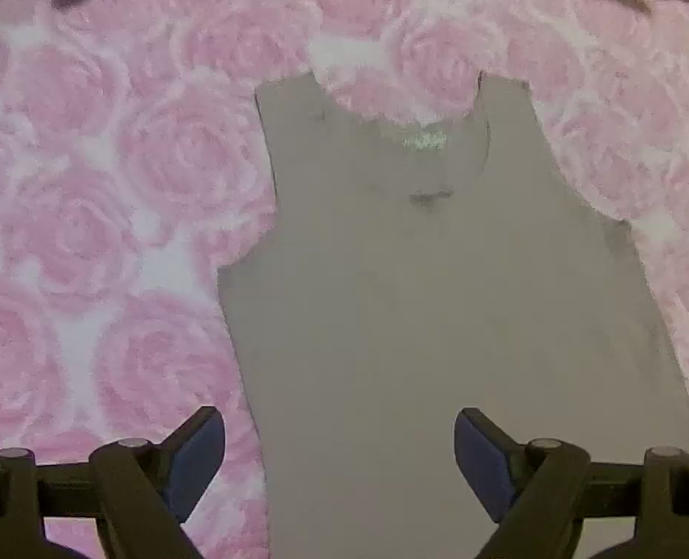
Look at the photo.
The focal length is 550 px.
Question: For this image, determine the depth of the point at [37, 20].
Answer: 431 millimetres

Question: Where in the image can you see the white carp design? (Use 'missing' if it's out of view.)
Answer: missing

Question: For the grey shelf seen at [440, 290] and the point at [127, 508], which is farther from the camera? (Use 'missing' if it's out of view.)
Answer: missing

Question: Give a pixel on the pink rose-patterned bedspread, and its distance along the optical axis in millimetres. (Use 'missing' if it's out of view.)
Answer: [26, 275], 350 millimetres

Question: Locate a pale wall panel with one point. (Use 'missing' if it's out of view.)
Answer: missing

